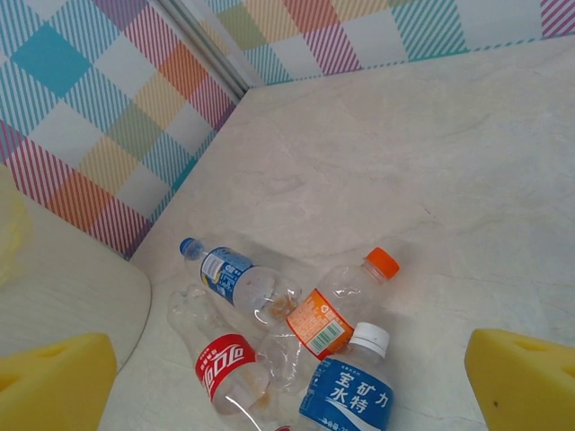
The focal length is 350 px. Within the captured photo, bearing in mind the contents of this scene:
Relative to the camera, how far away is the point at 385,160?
0.448 meters

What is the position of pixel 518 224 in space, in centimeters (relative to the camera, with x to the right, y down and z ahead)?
(21.1, 0.7, 31.4)

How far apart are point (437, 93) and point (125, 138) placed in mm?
572

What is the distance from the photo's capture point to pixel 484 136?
1.262 feet

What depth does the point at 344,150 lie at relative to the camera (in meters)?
0.504

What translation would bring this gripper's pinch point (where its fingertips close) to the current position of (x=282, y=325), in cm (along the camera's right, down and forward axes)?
(-0.2, 6.5, 23.2)

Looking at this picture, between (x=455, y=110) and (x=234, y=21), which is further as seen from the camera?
(x=234, y=21)

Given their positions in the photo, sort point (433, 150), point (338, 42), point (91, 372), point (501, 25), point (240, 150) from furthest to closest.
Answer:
point (240, 150) > point (338, 42) > point (501, 25) > point (433, 150) > point (91, 372)

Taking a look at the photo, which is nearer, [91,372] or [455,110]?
[91,372]

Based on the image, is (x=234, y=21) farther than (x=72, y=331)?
Yes

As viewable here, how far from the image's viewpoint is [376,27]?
1.756 ft

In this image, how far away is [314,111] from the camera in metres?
0.604

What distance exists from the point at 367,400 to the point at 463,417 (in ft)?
0.244

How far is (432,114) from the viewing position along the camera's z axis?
1.466 ft

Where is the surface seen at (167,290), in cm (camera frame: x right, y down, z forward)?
(-18.2, 11.6, 55.3)

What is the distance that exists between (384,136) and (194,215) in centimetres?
35.2

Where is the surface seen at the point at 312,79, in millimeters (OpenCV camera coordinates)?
(55, -263, 674)

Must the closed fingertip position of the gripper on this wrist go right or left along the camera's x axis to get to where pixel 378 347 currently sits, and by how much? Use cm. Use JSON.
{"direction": "right", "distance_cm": 7.7}

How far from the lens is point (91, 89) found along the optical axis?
2.119ft

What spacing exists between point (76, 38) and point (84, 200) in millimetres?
290

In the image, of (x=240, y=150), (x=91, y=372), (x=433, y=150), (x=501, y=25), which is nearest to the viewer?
(x=91, y=372)

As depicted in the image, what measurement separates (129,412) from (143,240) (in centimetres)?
32.5

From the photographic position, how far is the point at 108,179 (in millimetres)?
690

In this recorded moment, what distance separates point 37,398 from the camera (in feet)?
0.219

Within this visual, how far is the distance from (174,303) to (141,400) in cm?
13.9

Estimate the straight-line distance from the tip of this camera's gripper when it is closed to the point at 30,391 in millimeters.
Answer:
56

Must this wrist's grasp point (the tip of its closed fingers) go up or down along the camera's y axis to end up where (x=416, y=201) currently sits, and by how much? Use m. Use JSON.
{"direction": "up", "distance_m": 0.052}
